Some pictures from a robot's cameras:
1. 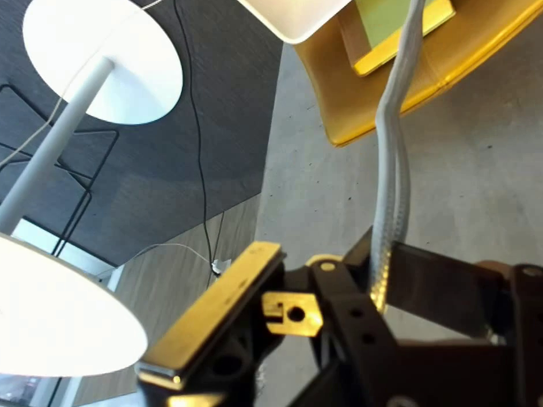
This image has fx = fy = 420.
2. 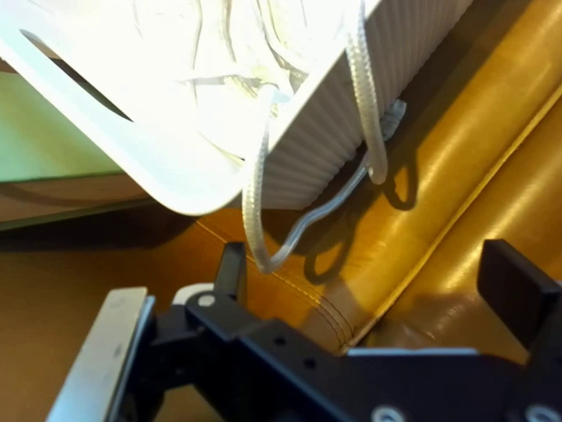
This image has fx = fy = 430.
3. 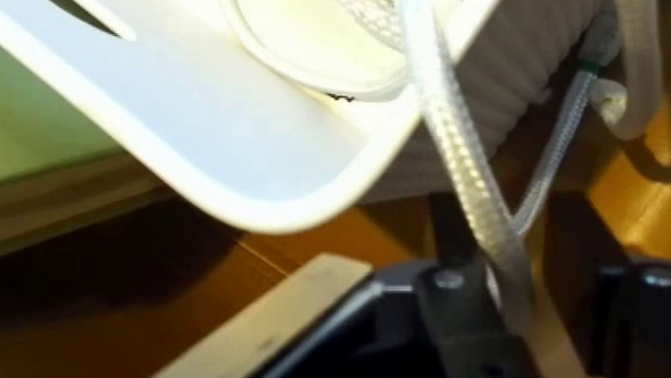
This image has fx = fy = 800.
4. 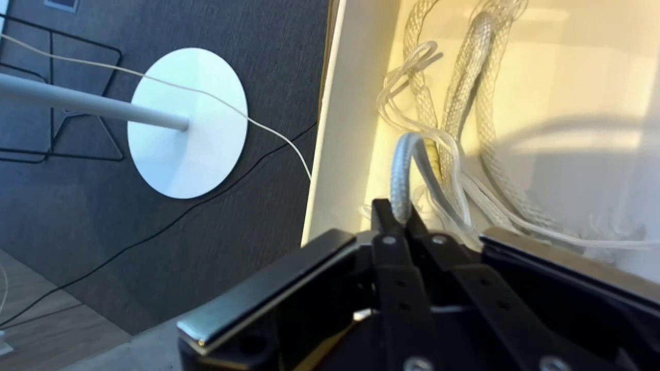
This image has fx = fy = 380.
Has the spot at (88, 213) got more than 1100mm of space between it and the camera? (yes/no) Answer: yes
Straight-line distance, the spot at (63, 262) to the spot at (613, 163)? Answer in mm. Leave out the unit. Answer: 1964
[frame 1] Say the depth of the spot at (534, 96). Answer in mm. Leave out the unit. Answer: 581
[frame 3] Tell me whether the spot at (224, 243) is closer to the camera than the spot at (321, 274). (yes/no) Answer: no
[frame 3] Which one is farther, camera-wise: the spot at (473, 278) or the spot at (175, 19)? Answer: spot at (175, 19)
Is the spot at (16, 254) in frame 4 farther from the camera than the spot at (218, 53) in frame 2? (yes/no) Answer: yes
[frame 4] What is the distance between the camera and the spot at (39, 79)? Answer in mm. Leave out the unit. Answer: 1773
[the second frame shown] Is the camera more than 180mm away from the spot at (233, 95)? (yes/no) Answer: yes
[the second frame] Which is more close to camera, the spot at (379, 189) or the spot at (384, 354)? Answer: spot at (384, 354)
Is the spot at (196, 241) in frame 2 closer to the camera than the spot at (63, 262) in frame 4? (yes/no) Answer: yes
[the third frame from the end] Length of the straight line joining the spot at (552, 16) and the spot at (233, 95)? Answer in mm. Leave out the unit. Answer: 225
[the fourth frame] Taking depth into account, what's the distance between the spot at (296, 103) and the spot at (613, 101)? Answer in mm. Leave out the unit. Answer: 1011
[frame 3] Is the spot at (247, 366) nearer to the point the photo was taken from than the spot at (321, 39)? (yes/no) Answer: yes
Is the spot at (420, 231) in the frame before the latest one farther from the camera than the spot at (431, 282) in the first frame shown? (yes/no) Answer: yes
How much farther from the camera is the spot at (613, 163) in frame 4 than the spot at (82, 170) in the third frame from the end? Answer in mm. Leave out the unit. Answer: 167
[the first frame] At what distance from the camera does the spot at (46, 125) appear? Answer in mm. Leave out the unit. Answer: 1901
